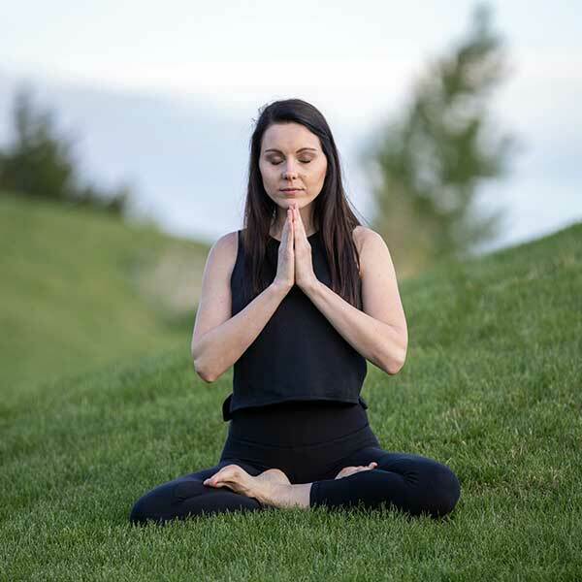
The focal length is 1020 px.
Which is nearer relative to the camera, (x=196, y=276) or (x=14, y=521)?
(x=14, y=521)

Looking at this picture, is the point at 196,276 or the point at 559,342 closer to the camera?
the point at 559,342

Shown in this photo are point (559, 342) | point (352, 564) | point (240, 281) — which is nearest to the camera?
point (352, 564)

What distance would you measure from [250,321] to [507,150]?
41.9 metres

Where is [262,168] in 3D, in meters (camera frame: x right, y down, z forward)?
(-0.14, -0.60, 4.95)

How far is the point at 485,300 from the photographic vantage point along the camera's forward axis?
914 cm

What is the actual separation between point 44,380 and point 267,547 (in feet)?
30.8

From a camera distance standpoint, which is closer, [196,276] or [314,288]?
[314,288]

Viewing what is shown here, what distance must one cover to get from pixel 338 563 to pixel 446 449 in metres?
1.83

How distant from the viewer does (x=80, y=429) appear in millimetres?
7961

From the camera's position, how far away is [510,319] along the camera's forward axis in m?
8.46

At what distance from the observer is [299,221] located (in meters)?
4.83

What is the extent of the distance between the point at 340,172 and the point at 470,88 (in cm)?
4295

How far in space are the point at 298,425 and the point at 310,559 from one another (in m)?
0.76

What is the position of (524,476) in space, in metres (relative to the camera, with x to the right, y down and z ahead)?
(1.20, 0.96, 5.24)

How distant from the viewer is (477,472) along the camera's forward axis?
212 inches

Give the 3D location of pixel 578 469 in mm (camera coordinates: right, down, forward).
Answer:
(1483, 923, 5238)

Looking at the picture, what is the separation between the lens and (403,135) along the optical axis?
46.3 metres

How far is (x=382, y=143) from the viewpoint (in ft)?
152

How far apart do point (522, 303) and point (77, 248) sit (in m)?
26.2

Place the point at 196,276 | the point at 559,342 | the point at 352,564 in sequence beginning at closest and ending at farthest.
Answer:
the point at 352,564
the point at 559,342
the point at 196,276

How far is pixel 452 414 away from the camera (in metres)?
6.36

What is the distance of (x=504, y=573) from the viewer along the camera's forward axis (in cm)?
395
